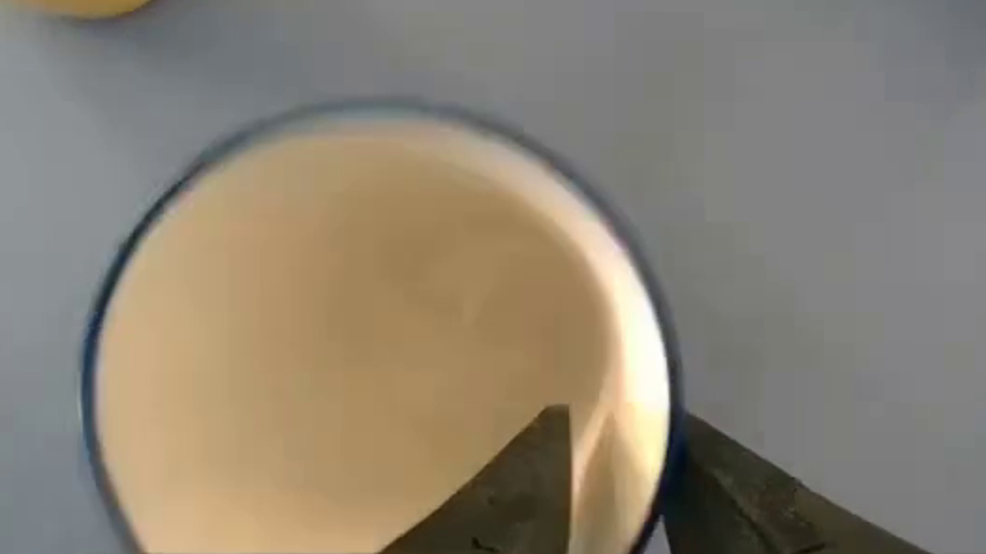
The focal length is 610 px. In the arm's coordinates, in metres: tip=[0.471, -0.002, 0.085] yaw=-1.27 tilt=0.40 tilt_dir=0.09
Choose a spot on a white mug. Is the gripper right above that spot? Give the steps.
White mug: at (380, 288)
Going straight down, the gripper lands at: (615, 430)
Error right in the picture ≈ -0.046 m
Error up in the picture ≈ 0.028 m
Picture right, in the arm's axes = (cos(yaw), sin(yaw)) = (cos(-1.27), sin(-1.27)) = (0.296, -0.955)
Picture up, in the arm's axes = (-sin(yaw), cos(yaw)) = (0.955, 0.296)
Move = error right × picture right + error up × picture up = -0.046 × (0.296, -0.955) + 0.028 × (0.955, 0.296) = (0.013, 0.052) m
Goal = tip + move = (0.471, -0.002) + (0.013, 0.052) = (0.484, 0.050) m
Distance to move = √(0.013² + 0.052²) = 0.054 m
Lined up (within 0.02 m)? 0.054 ≥ 0.02, so no
